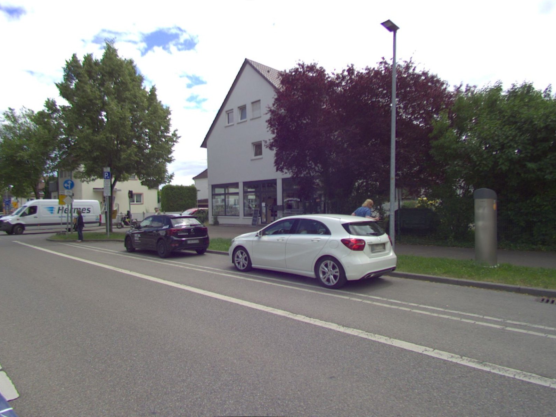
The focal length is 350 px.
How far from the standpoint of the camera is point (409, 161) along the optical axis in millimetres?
12584

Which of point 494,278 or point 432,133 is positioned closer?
point 494,278

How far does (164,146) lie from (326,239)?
16243 mm

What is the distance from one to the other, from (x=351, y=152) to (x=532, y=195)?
5.62 m

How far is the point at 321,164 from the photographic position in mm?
16324

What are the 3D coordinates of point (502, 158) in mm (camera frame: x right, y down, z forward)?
(6273, -1376, 10240)

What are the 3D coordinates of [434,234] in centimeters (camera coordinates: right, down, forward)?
(649, 103, 1497)

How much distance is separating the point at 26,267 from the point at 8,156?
1158 inches

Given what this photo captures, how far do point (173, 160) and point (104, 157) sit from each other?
4.83 metres

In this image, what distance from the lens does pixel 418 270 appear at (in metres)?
8.22

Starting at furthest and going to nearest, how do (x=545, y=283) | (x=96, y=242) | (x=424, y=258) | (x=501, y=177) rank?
1. (x=96, y=242)
2. (x=501, y=177)
3. (x=424, y=258)
4. (x=545, y=283)

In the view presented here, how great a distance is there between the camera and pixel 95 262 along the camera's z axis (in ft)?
33.7

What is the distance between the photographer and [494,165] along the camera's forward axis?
34.9ft

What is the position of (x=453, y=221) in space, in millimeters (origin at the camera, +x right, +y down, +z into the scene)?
(6527, 471, 13526)

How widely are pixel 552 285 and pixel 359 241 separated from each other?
3.52 metres

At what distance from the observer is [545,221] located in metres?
10.7

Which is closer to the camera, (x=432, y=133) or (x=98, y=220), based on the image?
(x=432, y=133)

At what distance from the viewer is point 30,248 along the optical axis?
14.9 metres

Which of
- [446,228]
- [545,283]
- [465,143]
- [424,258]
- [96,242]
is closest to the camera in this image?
[545,283]

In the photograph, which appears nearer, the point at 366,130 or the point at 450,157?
the point at 450,157

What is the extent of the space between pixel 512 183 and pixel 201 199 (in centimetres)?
4822

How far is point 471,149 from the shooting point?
35.5ft

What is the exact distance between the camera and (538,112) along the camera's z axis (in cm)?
998
